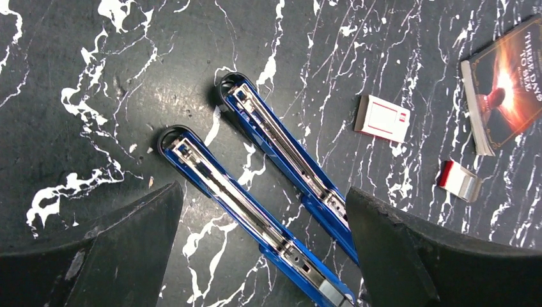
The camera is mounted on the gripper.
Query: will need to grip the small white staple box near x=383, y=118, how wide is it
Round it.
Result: approx. 0.04 m
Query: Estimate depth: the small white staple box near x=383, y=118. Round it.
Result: approx. 0.30 m
